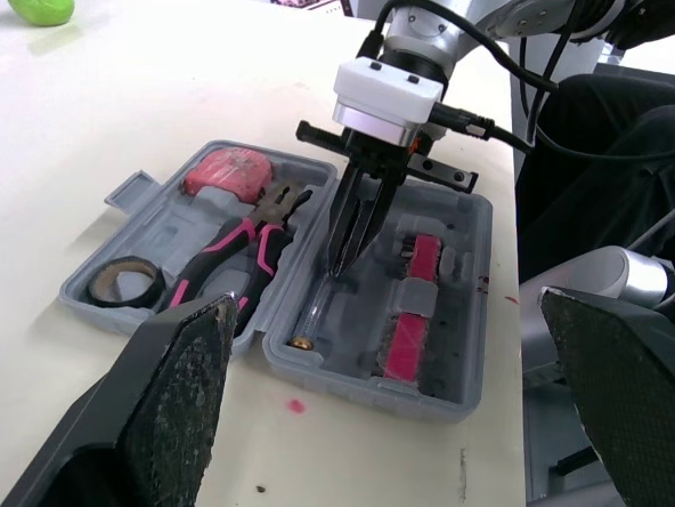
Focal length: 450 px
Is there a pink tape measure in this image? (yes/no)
Yes.
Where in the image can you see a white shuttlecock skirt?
No white shuttlecock skirt in view.
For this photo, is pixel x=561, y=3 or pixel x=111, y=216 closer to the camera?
Pixel x=561, y=3.
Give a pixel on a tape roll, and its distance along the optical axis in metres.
x=125, y=284, 0.265 m
